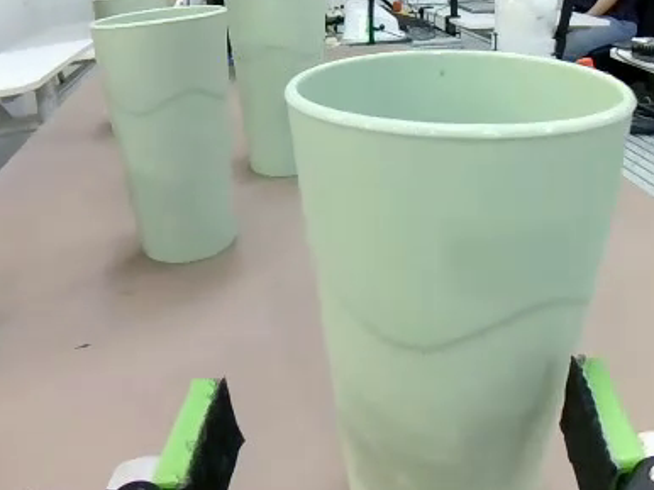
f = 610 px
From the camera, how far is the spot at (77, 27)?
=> 283.9 cm
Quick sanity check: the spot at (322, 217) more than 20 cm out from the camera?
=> no
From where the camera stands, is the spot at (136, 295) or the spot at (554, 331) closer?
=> the spot at (554, 331)
